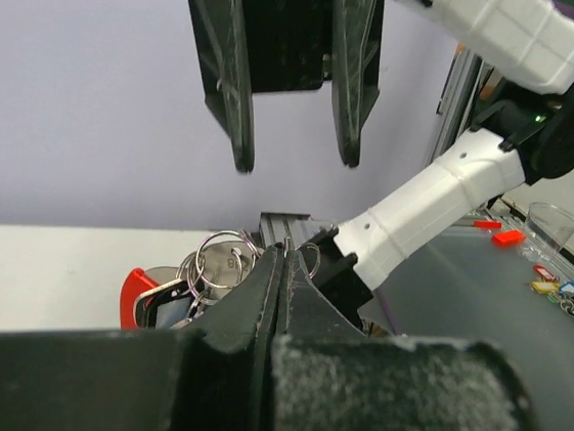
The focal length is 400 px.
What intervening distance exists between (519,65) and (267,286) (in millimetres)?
329

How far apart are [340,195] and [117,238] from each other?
0.384m

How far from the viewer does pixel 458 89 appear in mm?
632

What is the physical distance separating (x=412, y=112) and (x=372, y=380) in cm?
69.9

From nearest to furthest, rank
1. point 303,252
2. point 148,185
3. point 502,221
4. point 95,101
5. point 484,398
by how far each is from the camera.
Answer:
point 484,398, point 303,252, point 95,101, point 148,185, point 502,221

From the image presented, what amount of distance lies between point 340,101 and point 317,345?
0.124 metres

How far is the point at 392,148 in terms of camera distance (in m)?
0.704

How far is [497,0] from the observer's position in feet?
0.947

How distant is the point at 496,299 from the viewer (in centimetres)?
62.9

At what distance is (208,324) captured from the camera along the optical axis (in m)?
0.081

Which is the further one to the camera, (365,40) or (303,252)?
(303,252)

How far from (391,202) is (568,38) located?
0.661 ft

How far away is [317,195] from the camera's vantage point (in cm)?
73.3

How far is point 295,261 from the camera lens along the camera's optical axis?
127mm

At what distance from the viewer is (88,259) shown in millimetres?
574

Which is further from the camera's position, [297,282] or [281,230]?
[281,230]

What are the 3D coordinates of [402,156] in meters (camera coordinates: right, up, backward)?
(0.207, 0.106, -0.714)

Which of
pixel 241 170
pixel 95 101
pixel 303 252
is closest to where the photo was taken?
pixel 241 170

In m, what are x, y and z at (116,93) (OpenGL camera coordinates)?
(-0.250, 0.178, -0.591)

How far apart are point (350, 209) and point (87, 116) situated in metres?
0.467

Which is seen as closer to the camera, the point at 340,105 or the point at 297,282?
the point at 297,282

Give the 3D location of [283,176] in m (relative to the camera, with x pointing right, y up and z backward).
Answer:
(-0.005, 0.068, -0.702)

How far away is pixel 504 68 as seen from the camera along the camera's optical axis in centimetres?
33.4
